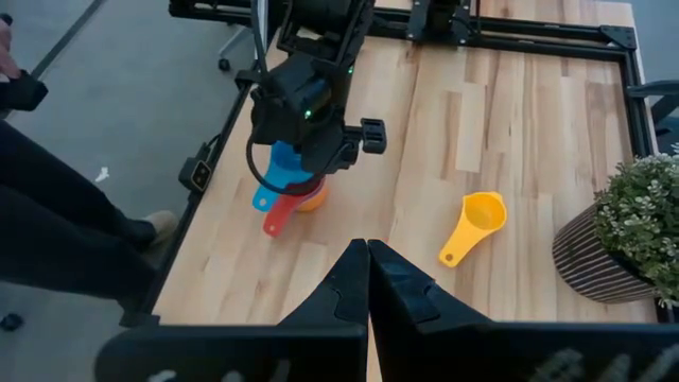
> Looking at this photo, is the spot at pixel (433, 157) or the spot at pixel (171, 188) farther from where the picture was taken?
Probably the spot at pixel (171, 188).
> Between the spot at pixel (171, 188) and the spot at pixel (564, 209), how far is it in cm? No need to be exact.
Estimated: 154 cm.
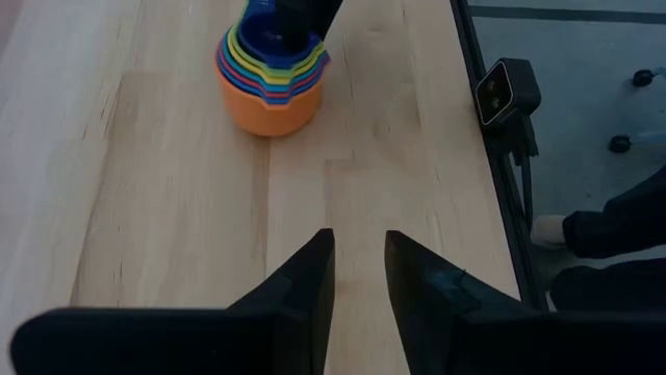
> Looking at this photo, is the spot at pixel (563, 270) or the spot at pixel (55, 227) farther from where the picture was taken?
Probably the spot at pixel (563, 270).
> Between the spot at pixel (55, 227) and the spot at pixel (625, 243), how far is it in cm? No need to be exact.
Estimated: 122 cm.
